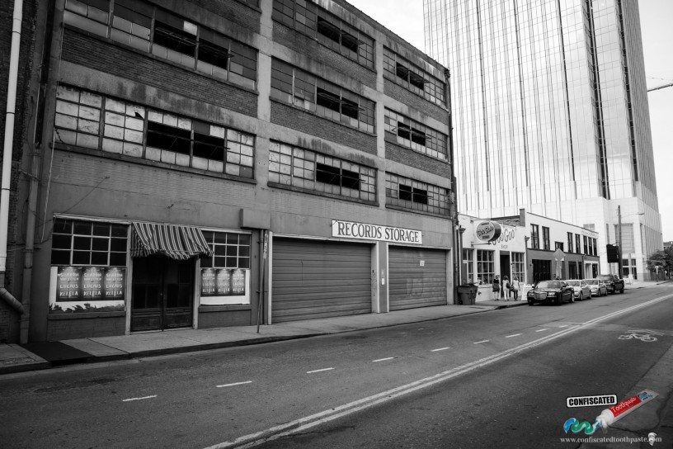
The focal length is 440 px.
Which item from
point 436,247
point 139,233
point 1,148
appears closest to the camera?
point 1,148

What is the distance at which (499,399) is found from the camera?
21.0 feet

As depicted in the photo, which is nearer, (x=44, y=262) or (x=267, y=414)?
(x=267, y=414)

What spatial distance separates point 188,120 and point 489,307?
60.7ft

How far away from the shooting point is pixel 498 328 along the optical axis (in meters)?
14.8

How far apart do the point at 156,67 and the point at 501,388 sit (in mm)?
13645

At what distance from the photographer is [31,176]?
37.1ft

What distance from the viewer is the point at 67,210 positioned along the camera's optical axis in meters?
12.0

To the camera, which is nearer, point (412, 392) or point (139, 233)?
point (412, 392)

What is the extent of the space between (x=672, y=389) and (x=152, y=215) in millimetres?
13304

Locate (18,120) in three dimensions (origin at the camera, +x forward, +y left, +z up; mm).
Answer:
(11289, 8219, 2676)

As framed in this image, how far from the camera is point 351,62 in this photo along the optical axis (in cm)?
2177

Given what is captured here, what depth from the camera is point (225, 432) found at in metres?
5.10

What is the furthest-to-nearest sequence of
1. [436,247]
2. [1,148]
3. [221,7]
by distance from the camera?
[436,247], [221,7], [1,148]

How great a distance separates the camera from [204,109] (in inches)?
601

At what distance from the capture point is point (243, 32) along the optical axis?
16719mm

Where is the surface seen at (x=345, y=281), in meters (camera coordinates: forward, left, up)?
(20.16, -0.40, -2.65)

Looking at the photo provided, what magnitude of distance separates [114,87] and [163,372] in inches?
360

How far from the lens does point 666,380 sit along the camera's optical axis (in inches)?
303

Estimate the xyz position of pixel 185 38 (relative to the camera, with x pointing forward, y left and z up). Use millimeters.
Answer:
(15078, 5197, 6422)

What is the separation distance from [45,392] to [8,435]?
209 centimetres

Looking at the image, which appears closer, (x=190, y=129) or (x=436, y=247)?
(x=190, y=129)

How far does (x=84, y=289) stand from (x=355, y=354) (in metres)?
7.84
